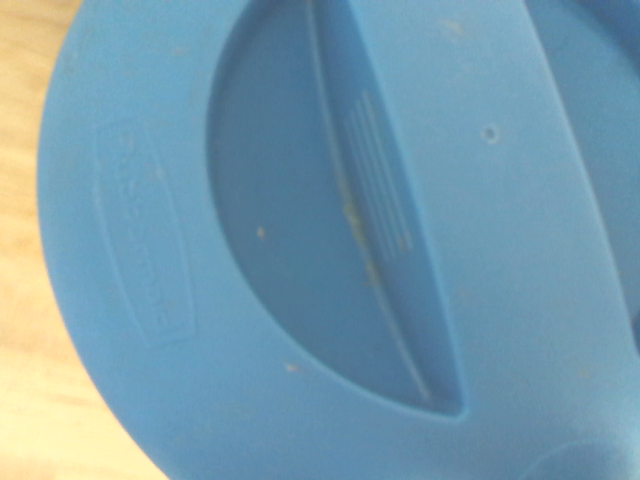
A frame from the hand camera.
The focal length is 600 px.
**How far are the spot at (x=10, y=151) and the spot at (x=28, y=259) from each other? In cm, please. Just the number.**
6.4

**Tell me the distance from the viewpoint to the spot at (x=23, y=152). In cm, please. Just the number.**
36.1

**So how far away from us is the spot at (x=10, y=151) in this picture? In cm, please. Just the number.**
35.9

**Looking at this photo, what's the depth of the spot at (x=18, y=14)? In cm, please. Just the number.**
36.2

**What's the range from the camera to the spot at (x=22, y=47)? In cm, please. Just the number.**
36.2

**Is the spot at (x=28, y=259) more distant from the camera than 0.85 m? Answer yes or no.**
No.

